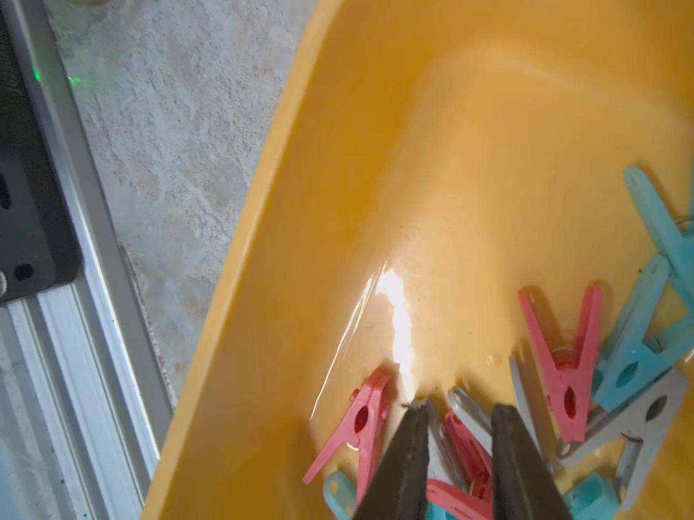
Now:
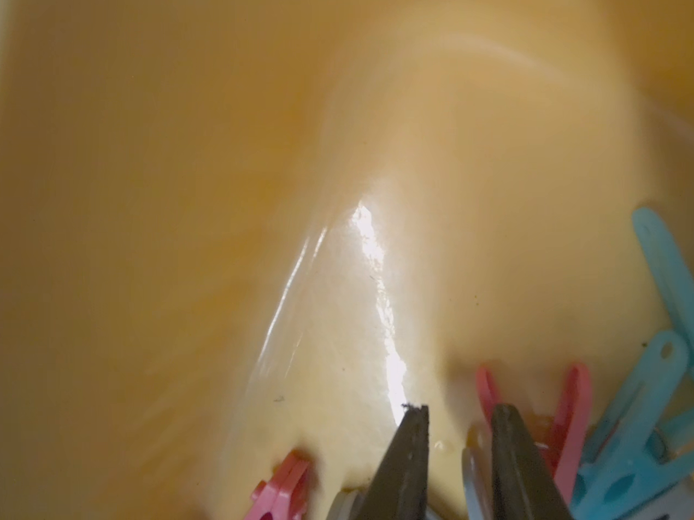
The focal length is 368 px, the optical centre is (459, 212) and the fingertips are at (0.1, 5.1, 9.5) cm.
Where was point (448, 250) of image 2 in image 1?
[495, 206]
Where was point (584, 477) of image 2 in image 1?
[601, 370]
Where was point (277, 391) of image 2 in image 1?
[369, 320]
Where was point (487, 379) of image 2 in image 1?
[526, 301]
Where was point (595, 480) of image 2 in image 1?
[609, 370]
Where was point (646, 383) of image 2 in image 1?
[641, 294]
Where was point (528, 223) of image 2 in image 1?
[550, 183]
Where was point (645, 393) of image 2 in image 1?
[640, 302]
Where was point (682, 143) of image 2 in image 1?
[656, 121]
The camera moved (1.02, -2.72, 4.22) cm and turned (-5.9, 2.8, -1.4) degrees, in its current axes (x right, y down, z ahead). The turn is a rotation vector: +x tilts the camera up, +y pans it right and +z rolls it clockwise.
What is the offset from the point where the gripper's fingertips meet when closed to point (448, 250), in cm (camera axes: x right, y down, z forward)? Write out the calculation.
In image 1: (495, 206)
Lens distortion: small
With the camera's turn undone = (495, 206) rotated by (5.9, -2.8, 1.4) degrees = (478, 169)
Parallax in y = 169 - 250 = -81 px
Pixels from centre = 169 - 212 = -43 px
Depth = (focal length * move down - pixels from centre * move ahead) / parallax = (368 * (-2.72) - (-43) * 4.22) / (-81) = (-1000.96 - (-181.46)) / (-81) = -819.5 / (-81) = 10.1 cm
Right of the camera = (x - centre x) * depth / focal length = (448 - 459) * 10.1 / 368 = -0.3 cm
Down from the camera = (y - centre y) * depth / focal length = (250 - 212) * 10.1 / 368 = 1.0 cm
Offset = (right, down, depth) - fingertips = (-0.3, 1.0, 10.1) - (0.1, 5.1, 9.5) = (-0.4, -4.1, 0.6) cm
Between the fingers? no
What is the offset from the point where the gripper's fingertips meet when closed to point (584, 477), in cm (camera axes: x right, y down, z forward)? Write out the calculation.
In image 1: (601, 370)
Lens distortion: small
With the camera's turn undone = (601, 370) rotated by (5.9, -2.8, 1.4) degrees = (573, 328)
Parallax in y = 328 - 477 = -149 px
Pixels from centre = 328 - 212 = 116 px
Depth = (focal length * move down - pixels from centre * move ahead) / parallax = (368 * (-2.72) - 116 * 4.22) / (-149) = (-1000.96 - 489.52) / (-149) = -1490.48 / (-149) = 10.0 cm
Right of the camera: about 3.4 cm
Down from the camera: about 6.7 cm
Offset = (right, down, depth) - fingertips = (3.4, 6.7, 10.0) - (0.1, 5.1, 9.5) = (3.3, 1.6, 0.5) cm
Between the fingers? maybe
